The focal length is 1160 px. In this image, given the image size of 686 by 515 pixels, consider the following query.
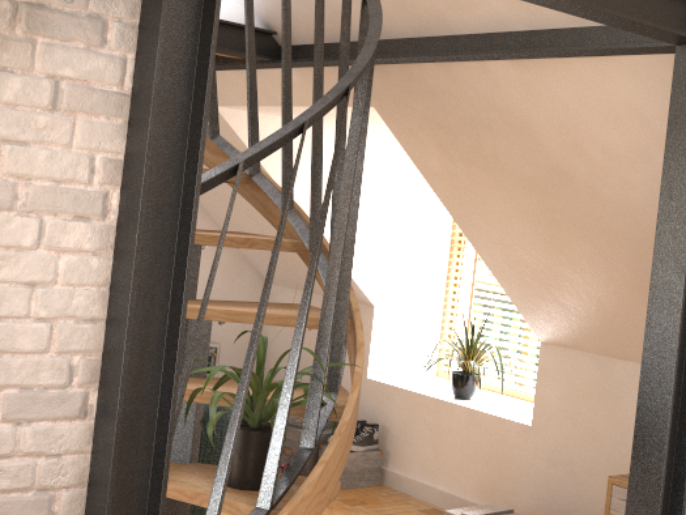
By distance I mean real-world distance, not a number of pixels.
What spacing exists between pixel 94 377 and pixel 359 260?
193 inches

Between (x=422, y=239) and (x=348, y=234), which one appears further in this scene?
(x=422, y=239)

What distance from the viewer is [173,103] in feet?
8.26

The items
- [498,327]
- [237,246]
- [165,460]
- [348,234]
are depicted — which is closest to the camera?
[165,460]

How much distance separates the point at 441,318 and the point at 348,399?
4.41 metres

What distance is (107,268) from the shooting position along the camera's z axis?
98.9 inches

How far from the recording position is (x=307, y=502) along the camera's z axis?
3.18m

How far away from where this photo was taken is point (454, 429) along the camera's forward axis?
6.85 m

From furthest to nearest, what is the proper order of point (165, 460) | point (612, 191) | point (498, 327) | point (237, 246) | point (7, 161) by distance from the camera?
1. point (498, 327)
2. point (612, 191)
3. point (237, 246)
4. point (165, 460)
5. point (7, 161)

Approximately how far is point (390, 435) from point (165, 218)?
4.96 m

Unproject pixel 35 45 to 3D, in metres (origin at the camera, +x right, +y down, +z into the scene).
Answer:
(-0.62, -0.43, 2.36)

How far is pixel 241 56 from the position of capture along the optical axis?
217 inches

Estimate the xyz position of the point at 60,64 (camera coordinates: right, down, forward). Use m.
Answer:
(-0.58, -0.40, 2.40)

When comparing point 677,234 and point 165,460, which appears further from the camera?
point 677,234

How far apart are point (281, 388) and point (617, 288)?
2.62 m

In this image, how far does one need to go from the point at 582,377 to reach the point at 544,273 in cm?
73

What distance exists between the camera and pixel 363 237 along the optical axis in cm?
738

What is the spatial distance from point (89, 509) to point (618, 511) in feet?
10.5

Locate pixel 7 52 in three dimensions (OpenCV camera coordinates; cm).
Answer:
(-67, -41, 233)

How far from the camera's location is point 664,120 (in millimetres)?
4190

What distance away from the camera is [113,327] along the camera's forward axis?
98.3 inches

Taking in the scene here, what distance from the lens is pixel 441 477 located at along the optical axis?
22.7 ft

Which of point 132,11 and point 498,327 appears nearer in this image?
point 132,11
